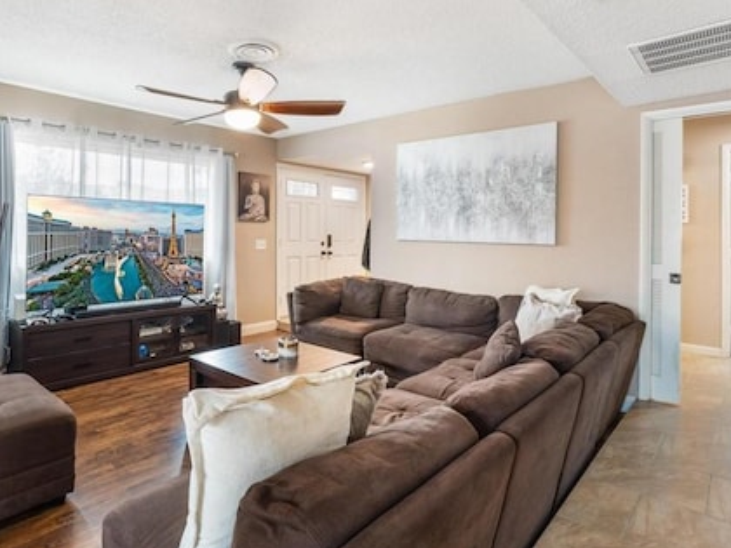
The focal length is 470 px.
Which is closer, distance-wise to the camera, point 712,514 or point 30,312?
point 712,514

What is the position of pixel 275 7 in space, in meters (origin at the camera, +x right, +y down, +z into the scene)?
(-0.50, -1.48, 2.47)

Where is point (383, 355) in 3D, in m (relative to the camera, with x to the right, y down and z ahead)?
(0.11, 0.65, 3.92)

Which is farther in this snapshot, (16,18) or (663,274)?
(663,274)

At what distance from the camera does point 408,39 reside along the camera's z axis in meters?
3.04

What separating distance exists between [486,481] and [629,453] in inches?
88.4

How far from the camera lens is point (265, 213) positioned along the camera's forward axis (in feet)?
19.2

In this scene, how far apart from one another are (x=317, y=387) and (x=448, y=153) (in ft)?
12.5

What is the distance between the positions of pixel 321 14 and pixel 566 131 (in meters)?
2.42

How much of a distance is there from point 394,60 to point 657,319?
2.79 metres

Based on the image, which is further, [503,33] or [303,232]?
[303,232]

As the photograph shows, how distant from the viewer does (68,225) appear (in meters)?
3.81

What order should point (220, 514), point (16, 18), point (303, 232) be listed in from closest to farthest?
point (220, 514)
point (16, 18)
point (303, 232)

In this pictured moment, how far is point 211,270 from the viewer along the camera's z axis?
5.21 meters

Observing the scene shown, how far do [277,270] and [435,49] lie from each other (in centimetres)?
371

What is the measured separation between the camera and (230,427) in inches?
41.7

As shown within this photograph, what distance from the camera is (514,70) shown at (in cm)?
375

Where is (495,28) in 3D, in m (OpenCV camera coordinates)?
(0.77, -1.51, 2.95)

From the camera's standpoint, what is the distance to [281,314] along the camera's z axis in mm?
6324

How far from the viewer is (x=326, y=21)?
270 centimetres

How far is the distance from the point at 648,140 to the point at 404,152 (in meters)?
2.03

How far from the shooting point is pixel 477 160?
4489 mm

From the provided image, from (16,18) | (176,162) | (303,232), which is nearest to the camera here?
(16,18)
